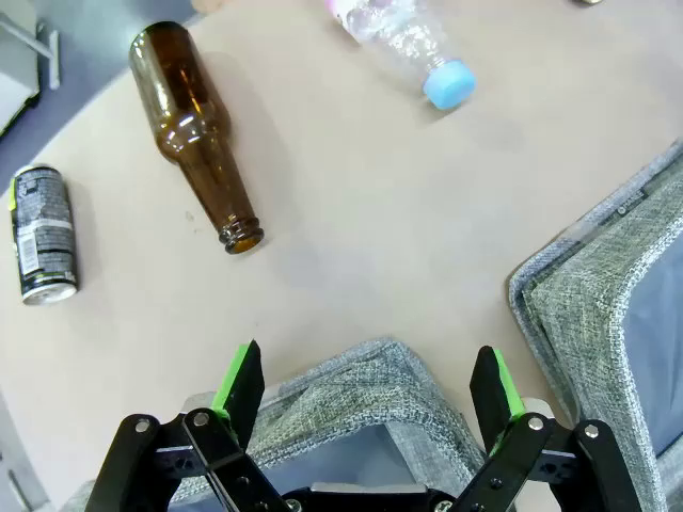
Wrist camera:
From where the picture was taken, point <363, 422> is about 5.2 inches away.
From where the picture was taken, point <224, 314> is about 10.1 inches away.
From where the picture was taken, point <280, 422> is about 6.9 inches away.
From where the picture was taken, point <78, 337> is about 10.8 inches away.
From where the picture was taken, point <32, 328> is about 11.3 inches away.
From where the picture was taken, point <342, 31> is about 10.3 inches away.
